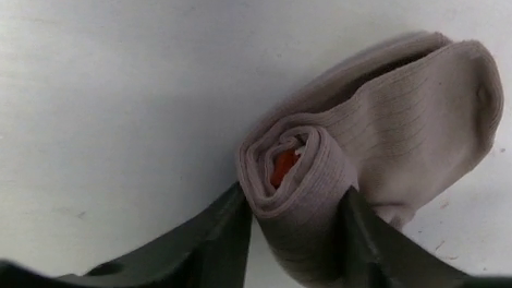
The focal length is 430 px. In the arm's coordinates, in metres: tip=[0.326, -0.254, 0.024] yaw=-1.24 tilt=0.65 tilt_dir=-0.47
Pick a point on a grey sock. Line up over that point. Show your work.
Grey sock: at (401, 123)
Spot straight below the gripper: (295, 193)
Error right in the image ≈ 0.039 m
Error up in the image ≈ 0.021 m
Image right, in the arm's axes = (cos(yaw), sin(yaw)) = (cos(-1.24), sin(-1.24)) = (0.325, -0.946)
Image up, in the arm's axes = (-sin(yaw), cos(yaw)) = (0.946, 0.325)
Move = error right × image right + error up × image up = 0.039 × (0.325, -0.946) + 0.021 × (0.946, 0.325) = (0.033, -0.030) m
Goal = tip + move = (0.326, -0.254) + (0.033, -0.030) = (0.359, -0.284) m
Distance to move = √(0.033² + (-0.030)²) = 0.045 m
Lined up already (within 0.02 m)? 0.045 ≥ 0.02, so no
